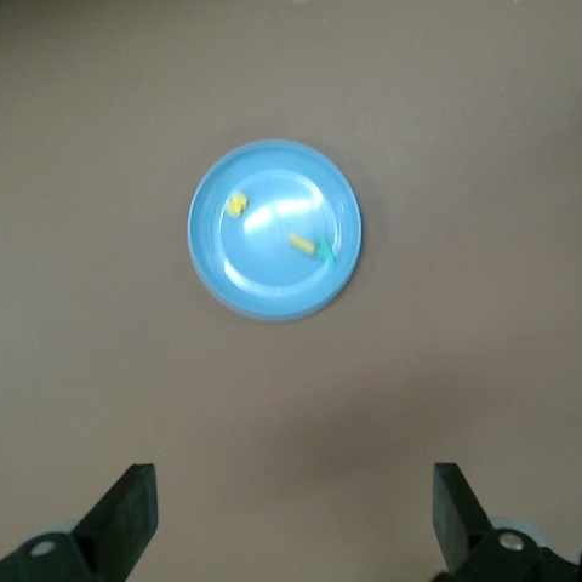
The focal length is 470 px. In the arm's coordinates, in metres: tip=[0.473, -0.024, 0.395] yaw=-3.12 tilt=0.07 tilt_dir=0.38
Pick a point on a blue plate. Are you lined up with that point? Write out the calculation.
Blue plate: at (275, 215)
Where the gripper would land: (338, 310)
Gap right in the image ≈ -0.071 m
Gap up in the image ≈ 0.115 m
Image right, in the arm's axes = (cos(yaw), sin(yaw)) = (cos(-3.12), sin(-3.12)) = (-1.000, -0.022)
Image up, in the arm's axes = (-sin(yaw), cos(yaw)) = (0.022, -1.000)
Move = gap right × image right + gap up × image up = -0.071 × (-1.000, -0.022) + 0.115 × (0.022, -1.000) = (0.074, -0.113) m
Goal = tip + move = (0.473, -0.024) + (0.074, -0.113) = (0.547, -0.137) m
Length of the move = √(0.074² + (-0.113)²) = 0.135 m
Lined up (within 0.02 m)? 0.135 ≥ 0.02, so no
